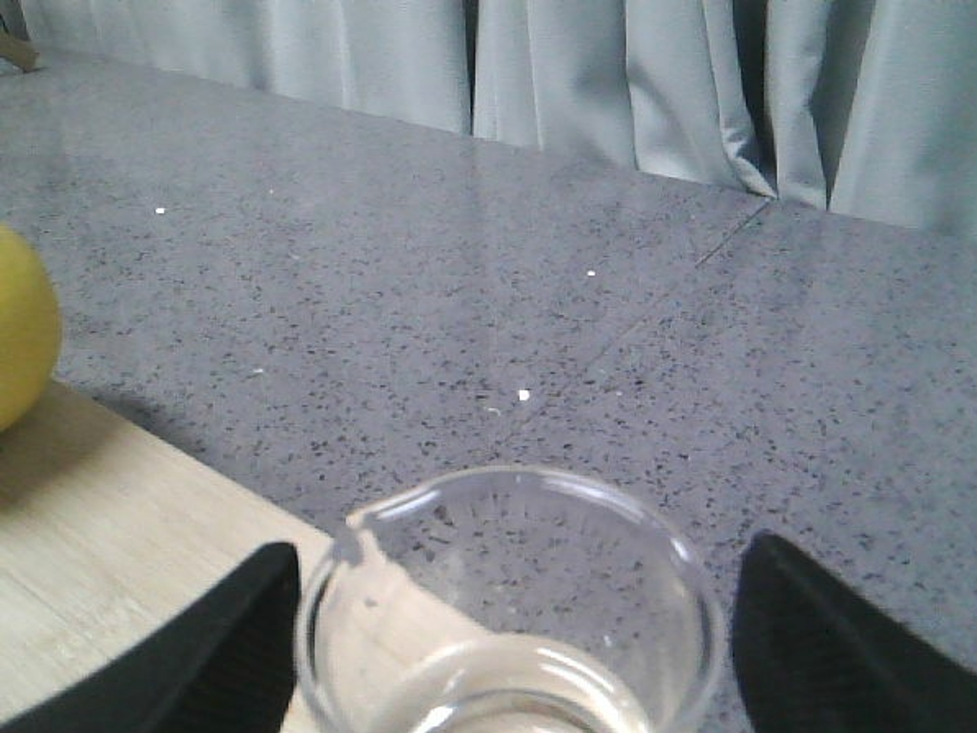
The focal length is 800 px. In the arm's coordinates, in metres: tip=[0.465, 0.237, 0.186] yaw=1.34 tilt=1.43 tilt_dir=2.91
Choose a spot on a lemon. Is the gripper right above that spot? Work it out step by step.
Lemon: at (30, 323)
Going straight down, the gripper lands at: (534, 593)
Gap right in the image ≈ -0.117 m
Gap up in the image ≈ 0.089 m
Image right, in the arm's axes = (cos(yaw), sin(yaw)) = (cos(1.34), sin(1.34)) = (0.229, 0.973)
Image up, in the arm's axes = (-sin(yaw), cos(yaw)) = (-0.973, 0.229)
Move = gap right · image right + gap up · image up = -0.117 · (0.229, 0.973) + 0.089 · (-0.973, 0.229) = (-0.113, -0.093) m
New position = tip + move = (0.465, 0.237) + (-0.113, -0.093) = (0.352, 0.144) m
Length of the move = √((-0.113)² + (-0.093)²) = 0.146 m
Lined up (within 0.02 m)? 0.146 ≥ 0.02, so no
